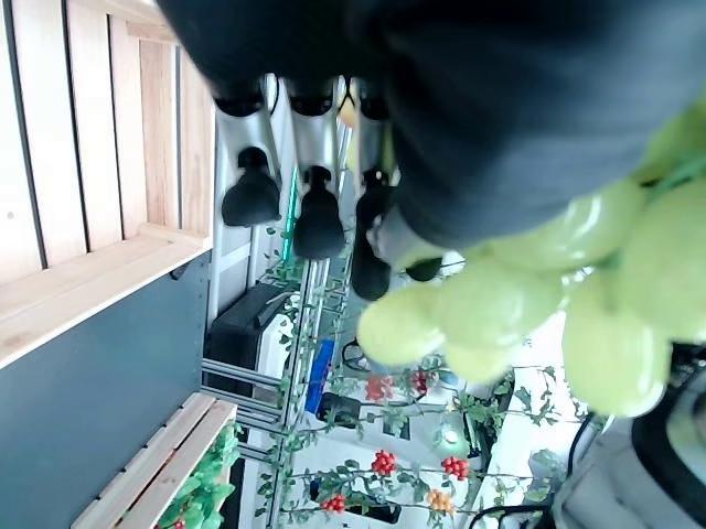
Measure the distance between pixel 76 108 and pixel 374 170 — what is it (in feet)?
1.101

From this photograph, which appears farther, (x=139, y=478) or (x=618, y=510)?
(x=139, y=478)

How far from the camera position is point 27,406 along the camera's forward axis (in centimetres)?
35.8

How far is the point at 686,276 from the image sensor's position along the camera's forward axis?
6.5cm

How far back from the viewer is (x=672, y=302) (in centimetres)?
6.9

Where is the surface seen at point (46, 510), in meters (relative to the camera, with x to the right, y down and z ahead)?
(-0.384, 0.279, 0.419)

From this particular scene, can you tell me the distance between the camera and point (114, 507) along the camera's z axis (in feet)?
1.688

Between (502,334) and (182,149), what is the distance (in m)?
0.437

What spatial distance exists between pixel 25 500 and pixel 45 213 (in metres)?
0.334

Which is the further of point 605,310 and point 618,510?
point 618,510

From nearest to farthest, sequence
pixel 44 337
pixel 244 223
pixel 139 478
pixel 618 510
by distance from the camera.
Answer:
1. pixel 244 223
2. pixel 618 510
3. pixel 44 337
4. pixel 139 478

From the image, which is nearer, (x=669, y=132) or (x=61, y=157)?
(x=669, y=132)

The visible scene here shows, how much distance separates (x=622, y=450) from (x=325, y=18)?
21.8 cm

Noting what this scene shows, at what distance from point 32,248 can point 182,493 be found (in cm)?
51.9

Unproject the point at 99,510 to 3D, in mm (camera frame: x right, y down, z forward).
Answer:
(-380, 333, 504)

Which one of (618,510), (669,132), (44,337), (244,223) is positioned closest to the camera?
(669,132)

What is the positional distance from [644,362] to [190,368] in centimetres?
79.8

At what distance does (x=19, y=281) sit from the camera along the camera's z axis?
0.941 feet

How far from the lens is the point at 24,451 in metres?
0.368

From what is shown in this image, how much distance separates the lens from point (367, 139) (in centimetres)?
12.6

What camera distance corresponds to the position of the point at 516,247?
0.260ft

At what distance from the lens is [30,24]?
25.1 centimetres

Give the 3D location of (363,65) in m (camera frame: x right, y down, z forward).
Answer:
(0.001, -0.046, 0.073)
